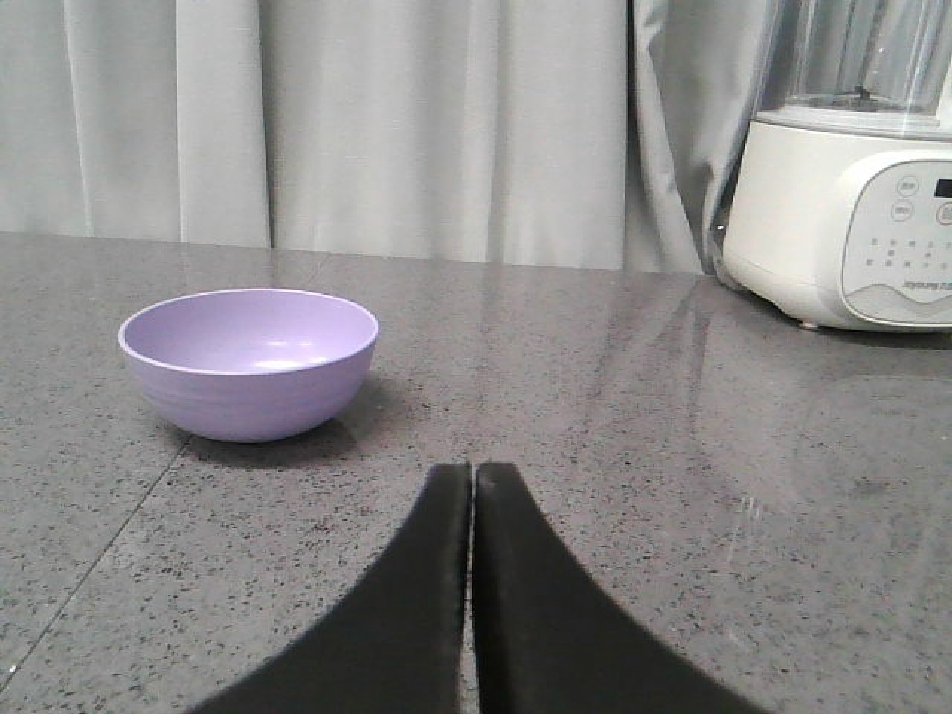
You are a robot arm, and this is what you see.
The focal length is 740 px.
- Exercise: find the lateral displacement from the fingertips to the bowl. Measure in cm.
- 13.6 centimetres to the left.
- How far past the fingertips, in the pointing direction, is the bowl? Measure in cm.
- ~32.5 centimetres.
